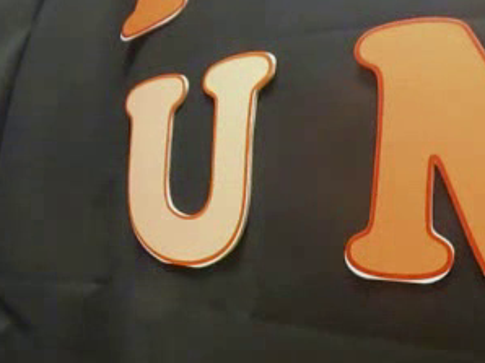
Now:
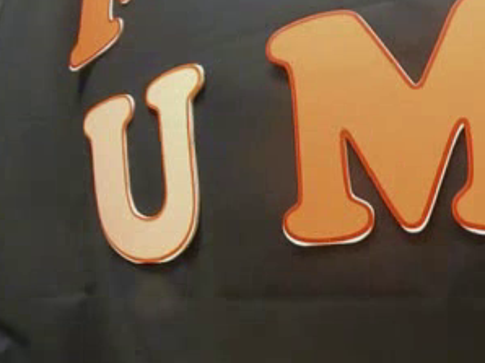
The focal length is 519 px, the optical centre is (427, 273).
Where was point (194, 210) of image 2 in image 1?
[241, 215]
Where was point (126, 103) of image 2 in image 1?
[179, 84]
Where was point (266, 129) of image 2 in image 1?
[338, 138]
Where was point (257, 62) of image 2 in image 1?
[341, 62]
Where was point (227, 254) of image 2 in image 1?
[272, 271]
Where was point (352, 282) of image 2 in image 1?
[413, 325]
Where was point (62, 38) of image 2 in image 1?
[118, 4]
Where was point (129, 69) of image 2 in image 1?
[188, 47]
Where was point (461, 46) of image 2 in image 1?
out of view
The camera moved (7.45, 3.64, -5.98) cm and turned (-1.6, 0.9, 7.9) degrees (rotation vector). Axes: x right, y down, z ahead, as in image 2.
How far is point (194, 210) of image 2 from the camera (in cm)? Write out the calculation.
Match in image 1: (241, 215)
Lens distortion: too large to triangulate
Depth by eye: about 67.8 cm
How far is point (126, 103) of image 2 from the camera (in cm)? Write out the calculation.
Match in image 1: (179, 84)
Lens distortion: too large to triangulate
Depth by eye: about 70.5 cm
